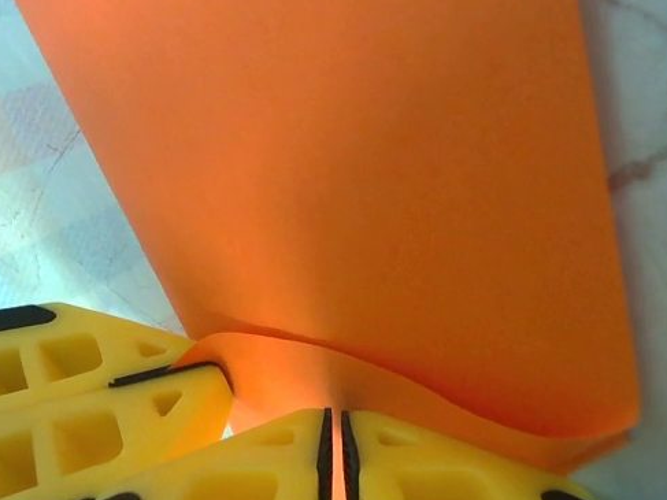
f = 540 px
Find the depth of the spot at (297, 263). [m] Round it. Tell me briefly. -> Approximately 0.08m.
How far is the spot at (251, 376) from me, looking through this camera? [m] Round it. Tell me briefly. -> 0.11m.
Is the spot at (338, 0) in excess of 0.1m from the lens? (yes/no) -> No.
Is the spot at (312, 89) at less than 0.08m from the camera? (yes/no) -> Yes.
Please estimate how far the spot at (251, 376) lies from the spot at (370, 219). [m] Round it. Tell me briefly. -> Looks like 0.05m.
